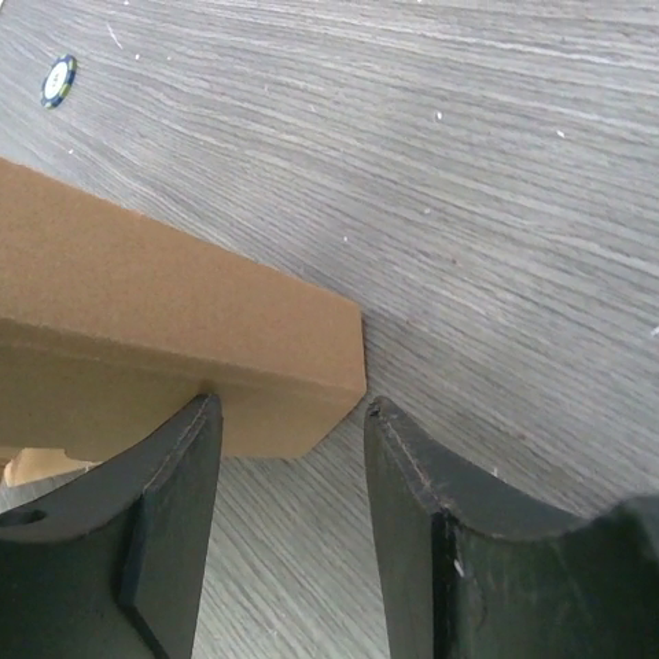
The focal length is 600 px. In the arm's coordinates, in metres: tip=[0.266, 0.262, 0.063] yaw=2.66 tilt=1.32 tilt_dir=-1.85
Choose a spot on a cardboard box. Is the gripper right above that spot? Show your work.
Cardboard box: at (18, 321)
Where the gripper would land: (388, 441)
Error right in the picture ~ -0.009 m
Error up in the picture ~ 0.003 m
Picture right, in the arm's axes = (cos(yaw), sin(yaw)) = (cos(2.66), sin(2.66)) = (-0.886, 0.463)
Picture up, in the arm's axes = (-sin(yaw), cos(yaw)) = (-0.463, -0.886)
Move = error right * picture right + error up * picture up = -0.009 * (-0.886, 0.463) + 0.003 * (-0.463, -0.886) = (0.007, -0.007) m
Target = tip + move = (0.266, 0.262) + (0.007, -0.007) = (0.273, 0.255) m
Length of the move = sqrt(0.007**2 + (-0.007)**2) = 0.010 m
Lined up (within 0.02 m)? 0.010 < 0.02, so yes
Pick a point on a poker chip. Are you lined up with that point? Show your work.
Poker chip: at (58, 81)
Where the gripper would land: (388, 441)
Error right in the picture ~ -0.235 m
Error up in the picture ~ 0.278 m
Picture right, in the arm's axes = (cos(yaw), sin(yaw)) = (cos(2.66), sin(2.66)) = (-0.886, 0.463)
Picture up, in the arm's axes = (-sin(yaw), cos(yaw)) = (-0.463, -0.886)
Move = error right * picture right + error up * picture up = -0.235 * (-0.886, 0.463) + 0.278 * (-0.463, -0.886) = (0.079, -0.355) m
Target = tip + move = (0.266, 0.262) + (0.079, -0.355) = (0.345, -0.093) m
Length of the move = sqrt(0.079**2 + (-0.355)**2) = 0.364 m
Lined up (within 0.02 m)? 0.364 >= 0.02, so no
